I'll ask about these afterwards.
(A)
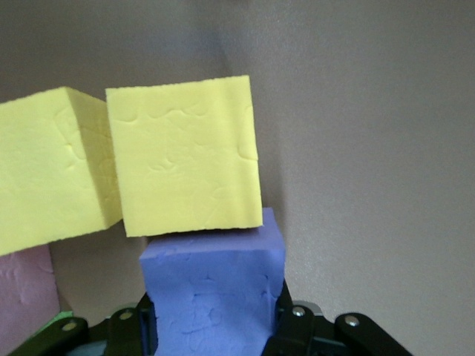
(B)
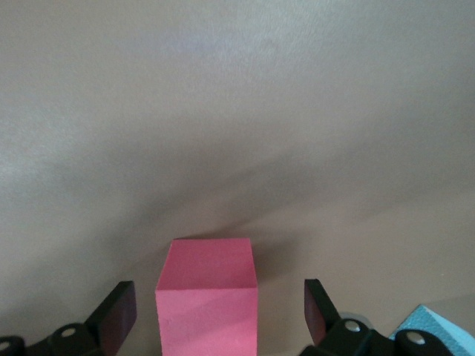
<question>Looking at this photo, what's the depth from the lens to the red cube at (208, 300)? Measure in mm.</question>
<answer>166</answer>
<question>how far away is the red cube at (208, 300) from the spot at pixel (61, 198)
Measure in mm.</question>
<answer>128</answer>
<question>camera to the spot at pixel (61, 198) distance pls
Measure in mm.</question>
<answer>202</answer>
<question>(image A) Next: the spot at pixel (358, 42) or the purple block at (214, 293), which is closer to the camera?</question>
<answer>purple block at (214, 293)</answer>
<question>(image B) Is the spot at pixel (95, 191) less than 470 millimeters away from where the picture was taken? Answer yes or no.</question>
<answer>yes</answer>
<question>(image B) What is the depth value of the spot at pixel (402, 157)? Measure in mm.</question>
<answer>207</answer>
